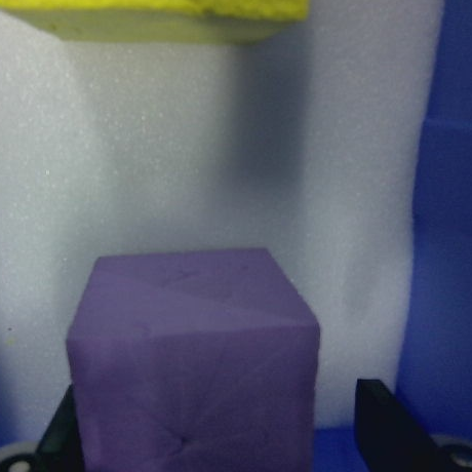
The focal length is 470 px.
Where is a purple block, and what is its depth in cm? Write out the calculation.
Location: (192, 358)
Endpoints: (69, 360), (317, 360)
Apparent size = 317 - 69 = 248 px
Physical size ≈ 5.9 cm
Depth = focal length · physical size / apparent size = 470 · 5.9 / 248 = 11.2 cm
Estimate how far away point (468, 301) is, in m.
0.145
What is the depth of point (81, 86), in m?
0.152
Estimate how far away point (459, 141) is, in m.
0.142
